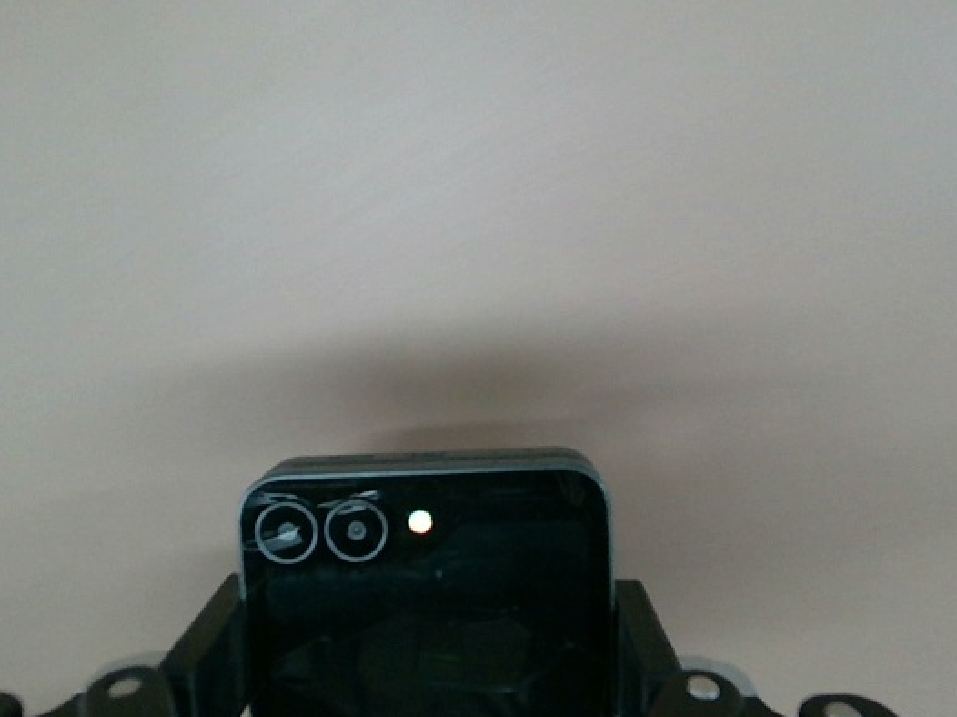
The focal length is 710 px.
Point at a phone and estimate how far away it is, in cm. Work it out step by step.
Position in the image: (430, 592)
Edges: (246, 606), (614, 606)
Span in pixels = 614 − 246 = 368 px
Actual span ≈ 7.3 cm
Depth = focal length × actual span ÷ span in pixels = 710 × 7.3 ÷ 368 = 14.1 cm
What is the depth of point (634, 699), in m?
0.124
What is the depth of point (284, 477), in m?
0.139
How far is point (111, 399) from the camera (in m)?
0.213
